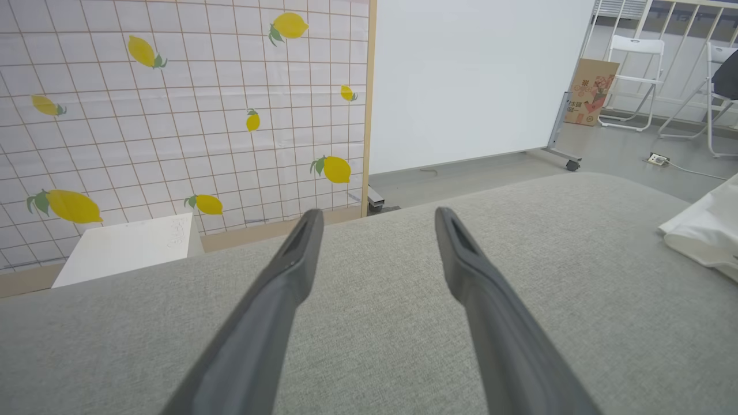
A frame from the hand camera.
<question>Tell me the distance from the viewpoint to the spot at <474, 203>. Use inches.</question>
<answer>approximately 14.3 inches</answer>
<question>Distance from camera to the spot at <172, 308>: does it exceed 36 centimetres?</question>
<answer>no</answer>
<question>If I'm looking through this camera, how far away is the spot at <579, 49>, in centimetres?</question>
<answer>approximately 127.8 centimetres</answer>
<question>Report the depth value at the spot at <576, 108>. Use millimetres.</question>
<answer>approximately 2219 millimetres</answer>
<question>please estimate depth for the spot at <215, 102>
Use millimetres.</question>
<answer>approximately 608 millimetres</answer>
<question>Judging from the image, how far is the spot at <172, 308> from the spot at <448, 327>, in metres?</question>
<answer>approximately 0.198 metres</answer>
